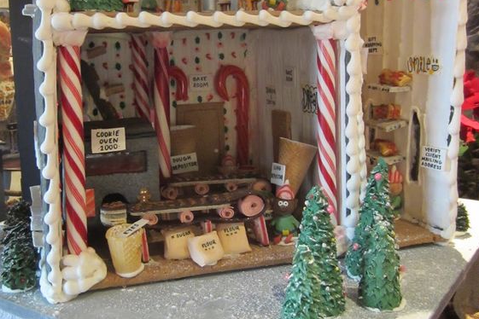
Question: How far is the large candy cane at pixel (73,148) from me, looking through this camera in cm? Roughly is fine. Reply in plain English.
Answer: Roughly 100 cm from the viewpoint.

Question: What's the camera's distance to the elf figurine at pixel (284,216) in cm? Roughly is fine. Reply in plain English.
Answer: Close to 114 cm.

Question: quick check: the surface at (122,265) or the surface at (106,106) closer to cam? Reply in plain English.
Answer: The surface at (122,265) is in front.

